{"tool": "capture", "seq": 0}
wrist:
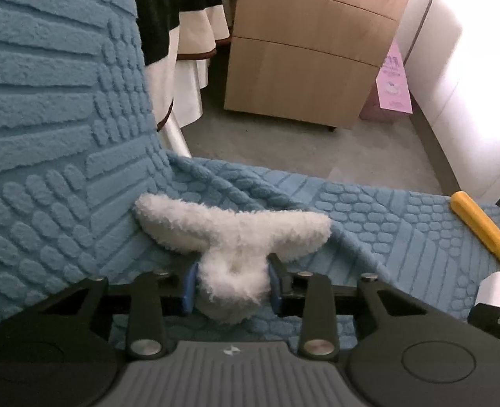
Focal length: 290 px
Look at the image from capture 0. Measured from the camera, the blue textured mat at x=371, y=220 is 7.9 inches away.
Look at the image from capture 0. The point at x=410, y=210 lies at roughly 8.3 inches from the camera.
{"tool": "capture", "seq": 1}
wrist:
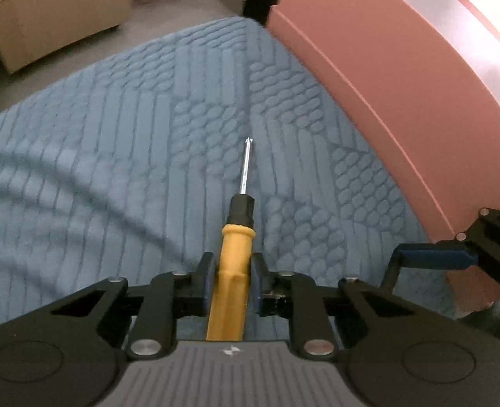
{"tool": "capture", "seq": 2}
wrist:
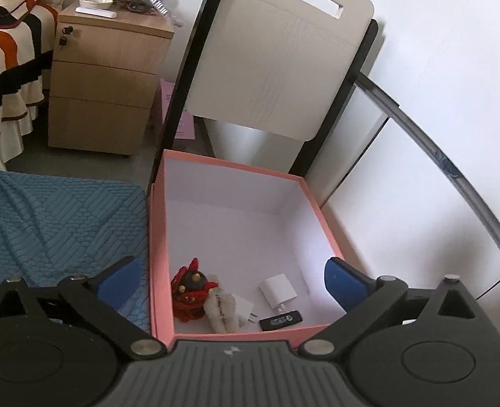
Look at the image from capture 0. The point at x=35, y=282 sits 3.1 inches from the camera.
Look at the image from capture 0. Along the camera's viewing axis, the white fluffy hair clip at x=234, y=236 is 5.3 inches out.
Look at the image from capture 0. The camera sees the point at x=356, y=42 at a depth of 24.1 inches.
